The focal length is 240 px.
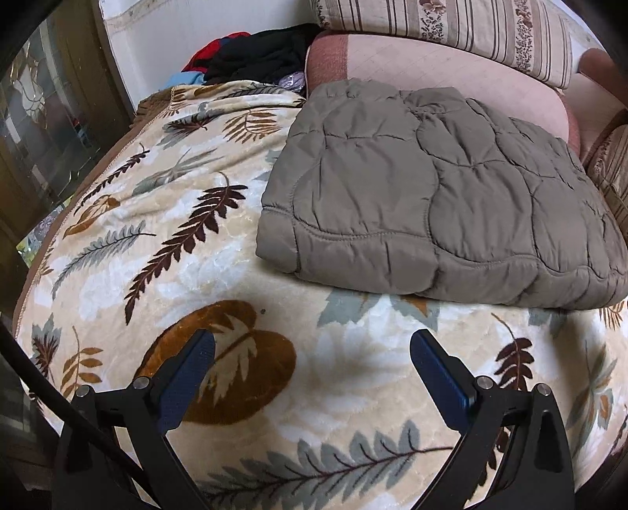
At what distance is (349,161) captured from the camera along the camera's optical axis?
17.2cm

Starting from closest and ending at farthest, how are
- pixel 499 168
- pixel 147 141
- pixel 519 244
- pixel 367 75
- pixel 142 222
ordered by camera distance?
pixel 519 244, pixel 499 168, pixel 142 222, pixel 367 75, pixel 147 141

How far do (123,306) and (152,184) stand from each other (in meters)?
0.222

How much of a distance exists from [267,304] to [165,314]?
4.21 inches

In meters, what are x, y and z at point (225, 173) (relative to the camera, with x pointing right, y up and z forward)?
(-0.124, 0.125, 0.310)

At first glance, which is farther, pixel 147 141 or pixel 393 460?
pixel 147 141

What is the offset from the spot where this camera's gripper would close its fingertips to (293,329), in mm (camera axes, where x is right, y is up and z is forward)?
(-16, -23, 70)

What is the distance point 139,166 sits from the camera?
0.387 m

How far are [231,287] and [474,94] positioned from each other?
1.980ft

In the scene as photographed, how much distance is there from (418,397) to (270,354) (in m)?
0.127

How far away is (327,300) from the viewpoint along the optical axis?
215mm

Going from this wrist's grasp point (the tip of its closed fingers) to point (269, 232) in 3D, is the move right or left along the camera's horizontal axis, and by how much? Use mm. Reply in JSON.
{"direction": "left", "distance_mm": 30}

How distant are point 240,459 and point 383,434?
0.112 meters

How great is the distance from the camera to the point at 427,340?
95 mm

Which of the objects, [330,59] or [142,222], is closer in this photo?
[142,222]

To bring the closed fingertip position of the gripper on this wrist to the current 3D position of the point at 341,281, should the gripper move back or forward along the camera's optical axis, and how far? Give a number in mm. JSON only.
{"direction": "forward", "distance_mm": 51}

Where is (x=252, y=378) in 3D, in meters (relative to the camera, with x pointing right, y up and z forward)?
(-0.048, -0.094, 0.175)

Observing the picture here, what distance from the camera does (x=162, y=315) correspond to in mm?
203

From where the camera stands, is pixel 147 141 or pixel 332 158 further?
pixel 147 141

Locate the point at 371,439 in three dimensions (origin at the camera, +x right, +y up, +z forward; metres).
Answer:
(0.044, -0.133, 0.143)

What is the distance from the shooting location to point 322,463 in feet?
0.438

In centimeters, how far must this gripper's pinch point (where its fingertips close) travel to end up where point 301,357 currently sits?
7.0

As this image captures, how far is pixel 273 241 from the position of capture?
168 millimetres

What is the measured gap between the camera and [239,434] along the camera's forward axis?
14.7 cm

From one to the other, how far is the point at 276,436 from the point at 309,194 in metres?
0.183

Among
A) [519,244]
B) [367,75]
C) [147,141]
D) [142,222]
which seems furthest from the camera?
[147,141]

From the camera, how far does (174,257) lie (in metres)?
0.245
